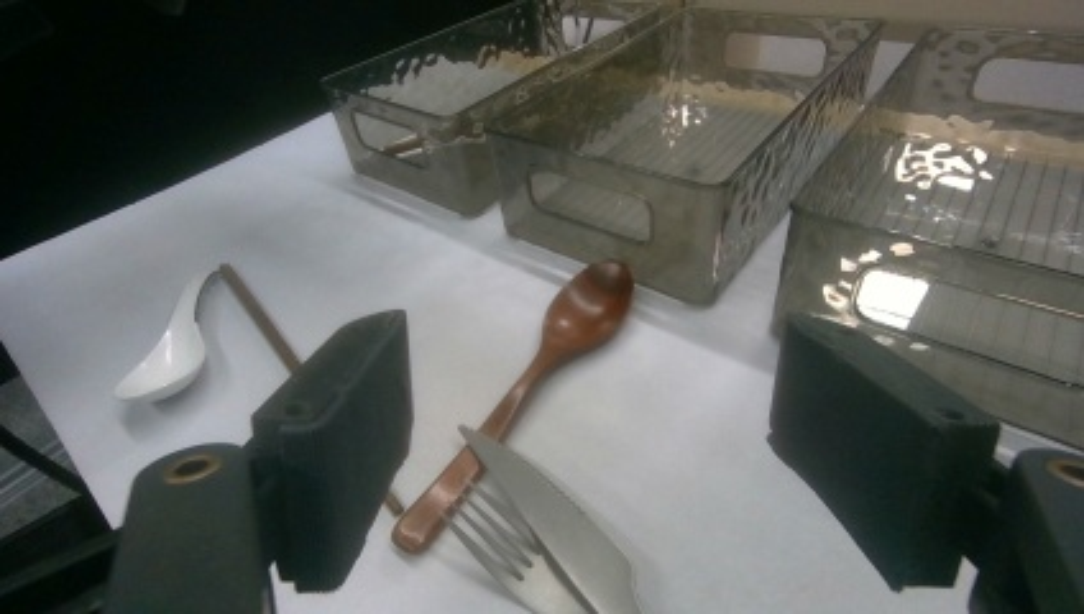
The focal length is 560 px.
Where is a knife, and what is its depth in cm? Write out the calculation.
Pixel: (591, 561)
Edge pixels: (534, 533), (571, 501)
Size in pixels = sqrt((571 - 534)^2 + (533 - 501)^2) = 49 px
Real size: about 1.8 cm
Distance = focal length * real size / size in pixels = 560 * 1.8 / 49 = 20.6 cm
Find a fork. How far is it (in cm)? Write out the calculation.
Pixel: (507, 548)
Edge pixels: (499, 582), (537, 544)
Size in pixels = sqrt((537 - 499)^2 + (582 - 544)^2) = 54 px
Real size: about 2.0 cm
Distance = focal length * real size / size in pixels = 560 * 2.0 / 54 = 20.7 cm
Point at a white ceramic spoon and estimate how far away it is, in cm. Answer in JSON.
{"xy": [167, 369], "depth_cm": 31.6}
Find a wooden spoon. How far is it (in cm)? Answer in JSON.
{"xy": [589, 308], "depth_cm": 29.0}
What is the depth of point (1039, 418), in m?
0.217
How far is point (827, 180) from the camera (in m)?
0.267
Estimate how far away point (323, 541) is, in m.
0.067
